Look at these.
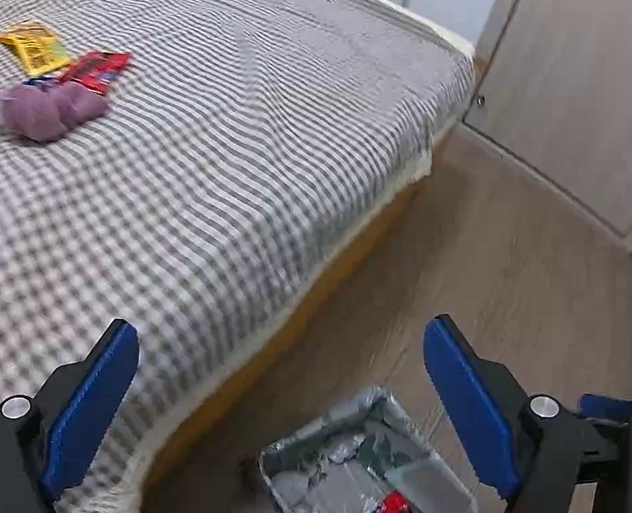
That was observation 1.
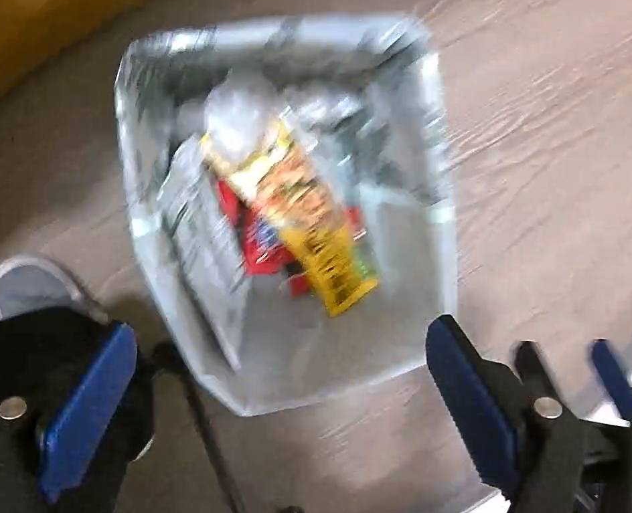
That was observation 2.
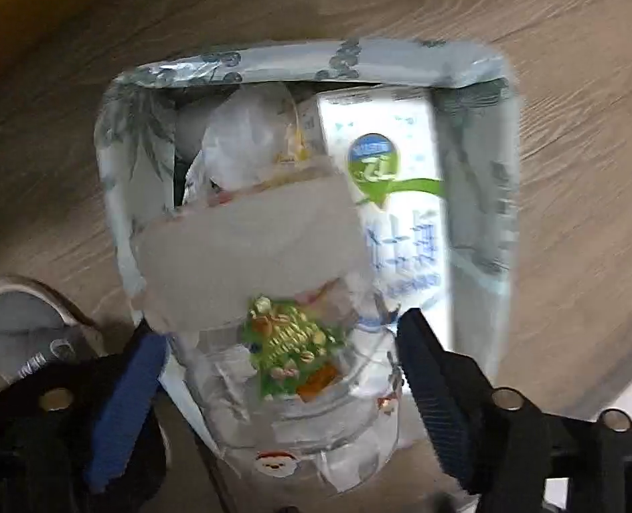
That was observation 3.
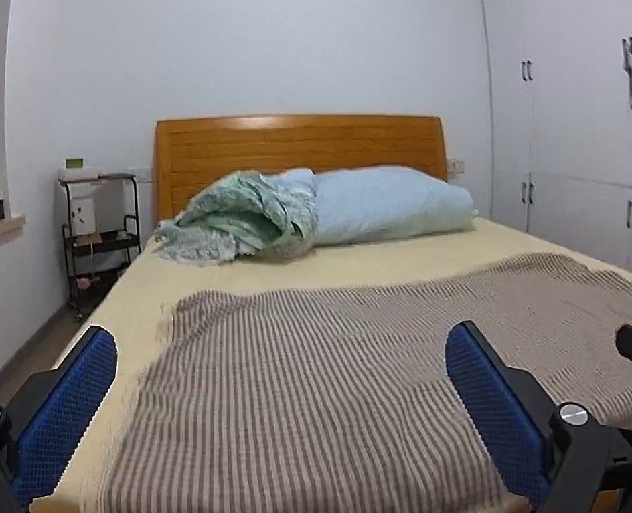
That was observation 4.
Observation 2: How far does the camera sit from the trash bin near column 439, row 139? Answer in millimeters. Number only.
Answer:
255
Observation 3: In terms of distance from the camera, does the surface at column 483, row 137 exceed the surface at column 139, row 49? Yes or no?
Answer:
No
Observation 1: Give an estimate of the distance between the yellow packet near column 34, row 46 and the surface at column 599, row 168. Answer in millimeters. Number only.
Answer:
1579
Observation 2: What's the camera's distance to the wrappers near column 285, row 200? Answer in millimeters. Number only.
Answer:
347
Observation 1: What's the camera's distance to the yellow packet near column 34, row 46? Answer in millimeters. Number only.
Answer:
387
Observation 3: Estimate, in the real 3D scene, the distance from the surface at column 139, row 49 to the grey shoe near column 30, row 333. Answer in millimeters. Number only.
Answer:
284
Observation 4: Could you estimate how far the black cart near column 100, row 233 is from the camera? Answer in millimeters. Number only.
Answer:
1969
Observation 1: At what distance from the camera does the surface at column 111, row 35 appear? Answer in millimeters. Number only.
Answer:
472
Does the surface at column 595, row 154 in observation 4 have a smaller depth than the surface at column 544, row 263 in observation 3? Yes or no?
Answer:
No
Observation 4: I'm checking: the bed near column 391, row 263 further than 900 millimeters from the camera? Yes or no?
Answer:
Yes
